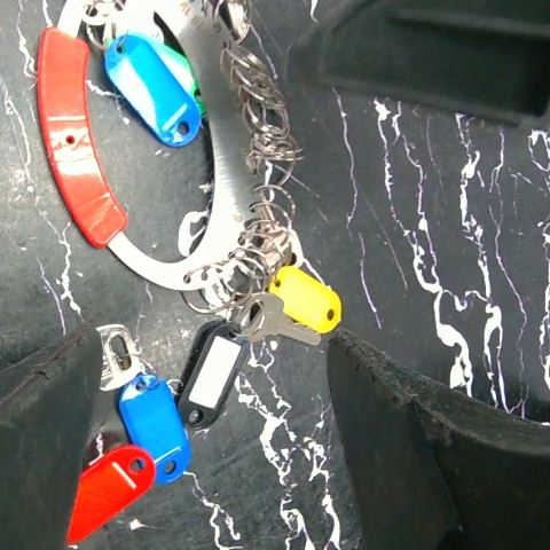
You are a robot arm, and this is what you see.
Query: Is the blue tag at <146, 401> located at a straight-line distance greater than 0.04 m from the gripper's fingertips? (Y/N)
Result: Y
Query: In the image, should the red grip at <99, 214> move up or down to reach the red tag at <119, 476>?
Result: Down
Query: Lateral avoidance of the red tag at <119, 476>: which direction should the gripper move?
Result: Right
Query: On the screen, which way vertically is the yellow-capped key at <312, 303> from the blue tag at <146, 401>? Up or down?
Result: Up
Query: keeping the gripper still, which horizontal direction in the frame should the red grip go to line up with it?
Result: Right
